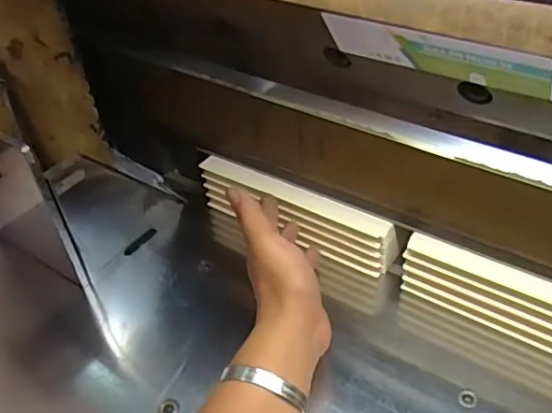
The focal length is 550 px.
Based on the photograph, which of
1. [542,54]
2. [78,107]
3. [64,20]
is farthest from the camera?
[78,107]

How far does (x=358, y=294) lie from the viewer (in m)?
0.554

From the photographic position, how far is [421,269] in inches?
19.53

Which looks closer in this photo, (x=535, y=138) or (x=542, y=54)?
(x=542, y=54)

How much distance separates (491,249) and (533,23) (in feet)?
0.764

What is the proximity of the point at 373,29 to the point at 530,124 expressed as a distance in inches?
4.60

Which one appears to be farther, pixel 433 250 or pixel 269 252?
pixel 433 250

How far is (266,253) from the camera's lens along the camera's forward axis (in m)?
0.415

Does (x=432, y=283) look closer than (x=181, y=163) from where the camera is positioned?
Yes

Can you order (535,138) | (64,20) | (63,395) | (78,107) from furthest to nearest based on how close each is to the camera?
(63,395)
(78,107)
(64,20)
(535,138)

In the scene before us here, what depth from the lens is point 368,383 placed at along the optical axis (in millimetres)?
450

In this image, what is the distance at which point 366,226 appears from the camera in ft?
1.669

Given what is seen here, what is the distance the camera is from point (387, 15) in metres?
0.313

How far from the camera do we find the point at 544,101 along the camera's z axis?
1.033ft

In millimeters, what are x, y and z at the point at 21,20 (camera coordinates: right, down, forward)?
(-206, -151, 446)

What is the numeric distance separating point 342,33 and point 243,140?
236 mm

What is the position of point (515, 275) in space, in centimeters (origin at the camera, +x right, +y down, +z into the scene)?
(19.8, 5.7, 45.6)

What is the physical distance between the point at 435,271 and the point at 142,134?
0.379 metres

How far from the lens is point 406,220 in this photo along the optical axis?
0.496 metres

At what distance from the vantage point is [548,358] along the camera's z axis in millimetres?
470

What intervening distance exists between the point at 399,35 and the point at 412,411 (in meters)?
0.282

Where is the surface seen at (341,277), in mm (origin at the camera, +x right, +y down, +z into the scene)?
(65, 70, 545)

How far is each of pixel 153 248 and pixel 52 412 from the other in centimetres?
22.2
